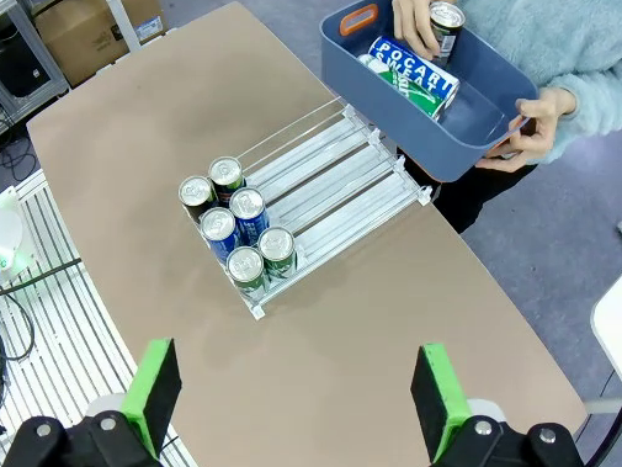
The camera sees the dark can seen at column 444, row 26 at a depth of 57.6 centimeters.
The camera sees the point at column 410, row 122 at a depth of 57.8 centimeters.
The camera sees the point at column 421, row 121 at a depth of 55.7 centimeters.
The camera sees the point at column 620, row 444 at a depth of 141.3 centimeters.
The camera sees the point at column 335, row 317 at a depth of 72.7 centimeters.
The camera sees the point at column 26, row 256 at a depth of 88.6 centimeters.
